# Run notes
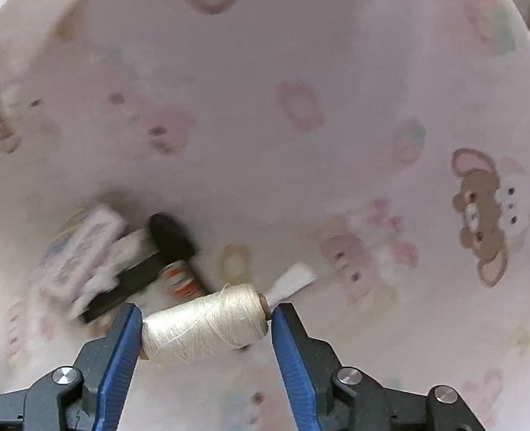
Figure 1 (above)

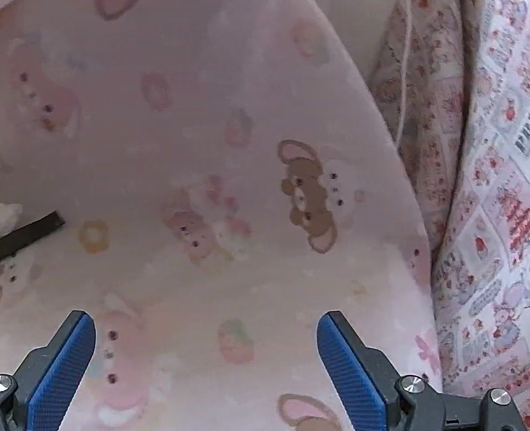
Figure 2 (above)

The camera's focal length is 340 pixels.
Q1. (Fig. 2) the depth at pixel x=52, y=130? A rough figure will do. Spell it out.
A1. twenty centimetres

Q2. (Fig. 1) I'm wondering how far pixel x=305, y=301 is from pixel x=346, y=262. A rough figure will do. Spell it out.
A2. four centimetres

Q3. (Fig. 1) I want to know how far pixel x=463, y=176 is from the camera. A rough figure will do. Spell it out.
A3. eighteen centimetres

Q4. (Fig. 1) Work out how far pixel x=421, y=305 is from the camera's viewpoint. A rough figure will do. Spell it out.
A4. eighteen centimetres

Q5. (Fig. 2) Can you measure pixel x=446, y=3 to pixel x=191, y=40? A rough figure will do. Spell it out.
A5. twenty-eight centimetres

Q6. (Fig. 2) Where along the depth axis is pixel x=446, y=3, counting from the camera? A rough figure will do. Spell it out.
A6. twenty-six centimetres

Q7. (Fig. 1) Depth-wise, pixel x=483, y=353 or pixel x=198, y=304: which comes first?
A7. pixel x=198, y=304

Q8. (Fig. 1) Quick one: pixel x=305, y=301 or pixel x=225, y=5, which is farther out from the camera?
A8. pixel x=305, y=301

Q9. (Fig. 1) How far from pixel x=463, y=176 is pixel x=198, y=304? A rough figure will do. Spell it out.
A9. seventeen centimetres

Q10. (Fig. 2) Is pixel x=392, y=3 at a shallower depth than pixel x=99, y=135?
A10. no

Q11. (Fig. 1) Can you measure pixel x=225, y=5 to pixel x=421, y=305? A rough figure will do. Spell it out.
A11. nineteen centimetres

